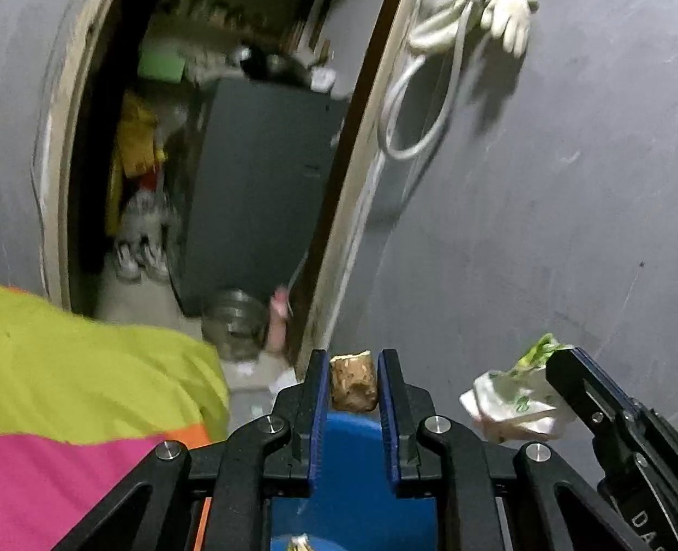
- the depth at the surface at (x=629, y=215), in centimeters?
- 36.7 centimeters.
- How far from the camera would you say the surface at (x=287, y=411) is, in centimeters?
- 8.5 centimeters.
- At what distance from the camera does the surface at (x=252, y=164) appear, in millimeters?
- 982 millimeters.
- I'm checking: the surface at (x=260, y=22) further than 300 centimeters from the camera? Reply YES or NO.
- NO.
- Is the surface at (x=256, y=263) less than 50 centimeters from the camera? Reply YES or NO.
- NO.
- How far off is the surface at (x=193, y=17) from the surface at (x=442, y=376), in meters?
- 1.969 meters.
